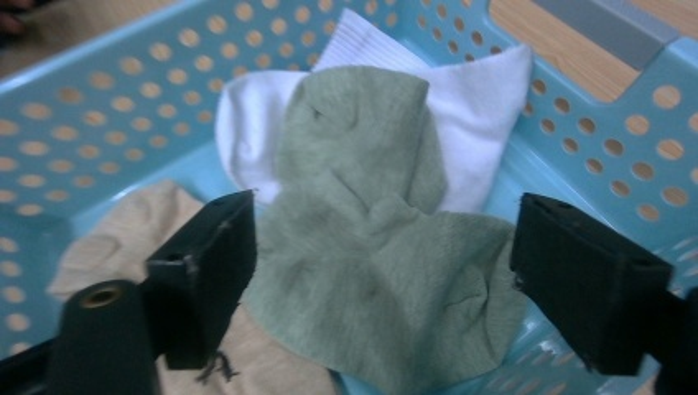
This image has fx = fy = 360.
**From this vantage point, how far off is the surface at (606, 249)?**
Looks like 6.7 centimeters.

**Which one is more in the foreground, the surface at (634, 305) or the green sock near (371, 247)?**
The surface at (634, 305) is closer to the camera.

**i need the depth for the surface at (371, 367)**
Somewhere near 14.9 centimeters.

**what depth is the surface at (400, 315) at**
It's 14.6 centimeters away.

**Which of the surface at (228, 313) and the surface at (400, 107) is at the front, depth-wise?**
The closer one is the surface at (228, 313).

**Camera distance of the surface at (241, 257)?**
Looks like 8.3 centimeters.

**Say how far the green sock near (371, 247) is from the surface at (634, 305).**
I'd say 10.2 centimeters.

